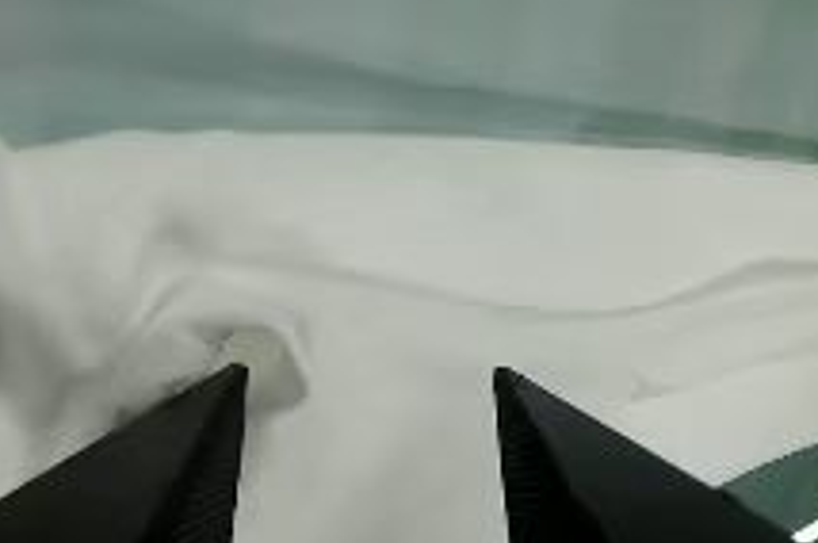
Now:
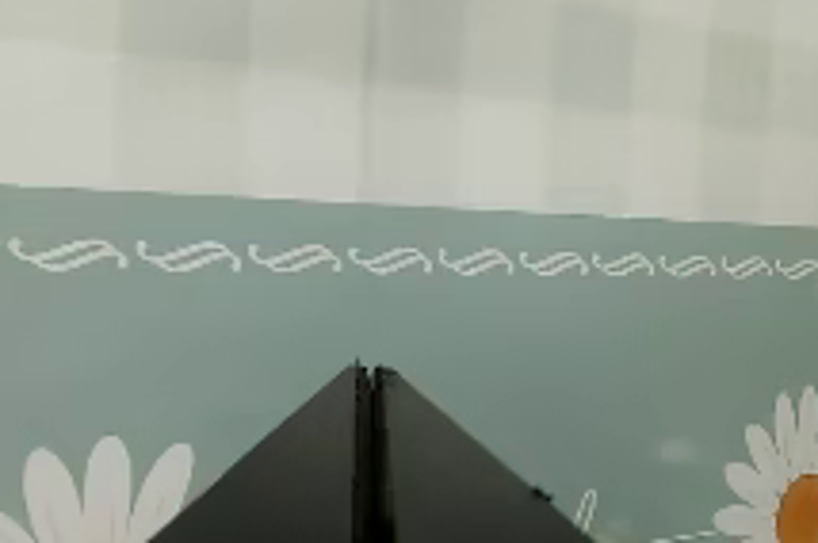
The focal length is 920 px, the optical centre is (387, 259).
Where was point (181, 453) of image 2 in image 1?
out of view
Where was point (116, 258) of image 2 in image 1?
out of view
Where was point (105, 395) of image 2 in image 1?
out of view
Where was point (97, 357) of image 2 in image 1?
out of view
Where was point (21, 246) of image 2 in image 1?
out of view
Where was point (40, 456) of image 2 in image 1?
out of view
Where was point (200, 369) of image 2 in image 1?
out of view
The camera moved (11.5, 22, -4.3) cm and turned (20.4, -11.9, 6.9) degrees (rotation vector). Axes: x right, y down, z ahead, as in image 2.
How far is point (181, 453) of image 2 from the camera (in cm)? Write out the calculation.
In image 1: out of view, so can't triangulate
Depth by eye ≈ 27.4 cm
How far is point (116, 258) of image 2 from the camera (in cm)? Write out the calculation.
In image 1: out of view, so can't triangulate
Depth by eye ≈ 26.2 cm
